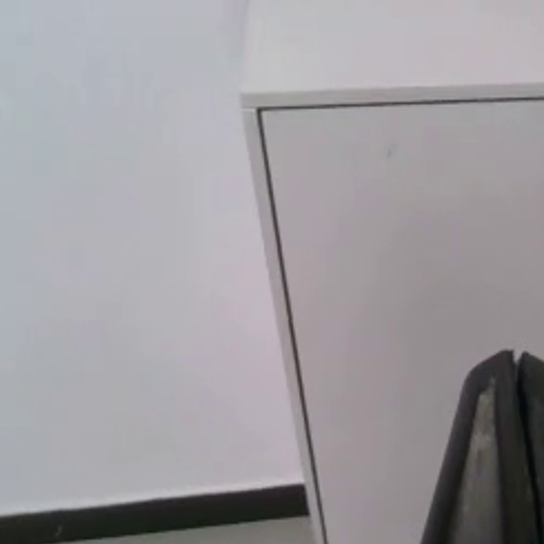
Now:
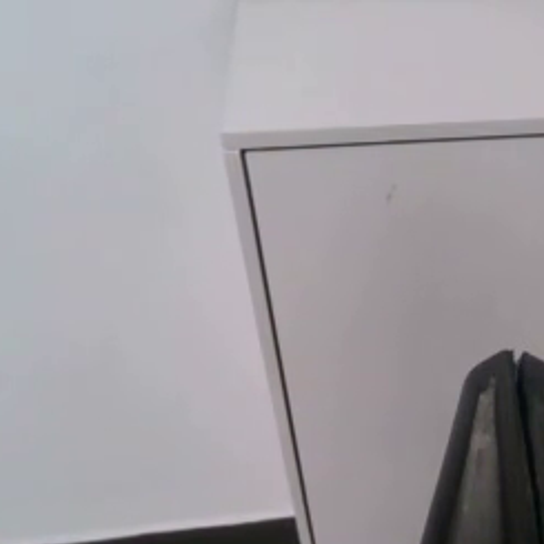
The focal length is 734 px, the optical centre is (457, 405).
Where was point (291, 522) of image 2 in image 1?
[300, 489]
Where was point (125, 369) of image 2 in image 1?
[140, 336]
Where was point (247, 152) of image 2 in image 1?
[263, 110]
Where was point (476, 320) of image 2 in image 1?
[468, 273]
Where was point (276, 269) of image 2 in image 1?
[287, 220]
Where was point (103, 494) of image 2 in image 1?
[117, 459]
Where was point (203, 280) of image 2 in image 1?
[215, 250]
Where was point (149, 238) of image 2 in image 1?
[166, 209]
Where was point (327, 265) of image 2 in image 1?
[333, 217]
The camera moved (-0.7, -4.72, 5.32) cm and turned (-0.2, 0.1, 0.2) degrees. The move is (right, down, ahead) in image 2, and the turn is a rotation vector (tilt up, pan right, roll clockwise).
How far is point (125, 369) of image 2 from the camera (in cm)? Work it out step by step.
Match in image 1: (140, 336)
Lens distortion: small
Without the rotation = (140, 336) rotated by (0.2, -0.1, -0.2) degrees = (138, 334)
Disparity in y = 334 - 369 = -35 px
Pixels from centre = 334 - 405 = -71 px
Depth = (focal length * move down - pixels from centre * move ahead) / disparity = (734 * (-4.72) - (-71) * 5.32) / (-35) = (-3464.48 - (-377.72)) / (-35) = -3086.76 / (-35) = 88.2 cm
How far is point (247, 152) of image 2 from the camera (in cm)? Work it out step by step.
Match in image 1: (263, 110)
Lens distortion: small
Without the rotation = (263, 110) rotated by (0.2, -0.1, -0.2) degrees = (260, 108)
Disparity in y = 108 - 152 = -44 px
Pixels from centre = 108 - 405 = -297 px
Depth = (focal length * move down - pixels from centre * move ahead) / disparity = (734 * (-4.72) - (-297) * 5.32) / (-44) = (-3464.48 - (-1580.04)) / (-44) = -1884.44 / (-44) = 42.8 cm
